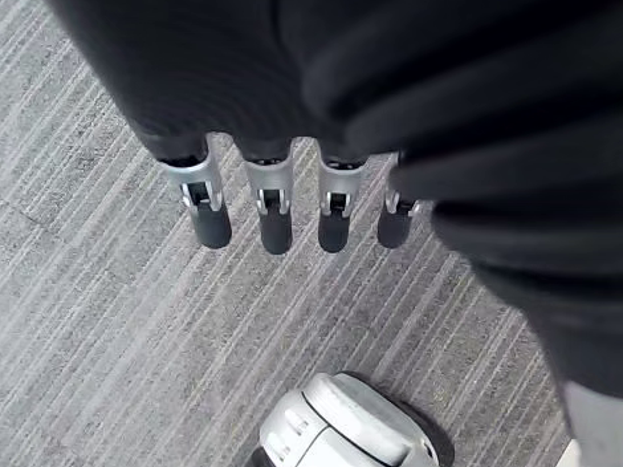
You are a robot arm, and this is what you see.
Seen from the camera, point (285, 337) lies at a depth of 49 cm.
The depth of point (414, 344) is 48 cm.
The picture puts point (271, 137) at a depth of 9 cm.
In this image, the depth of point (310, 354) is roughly 49 cm.
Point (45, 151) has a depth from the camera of 54 cm.
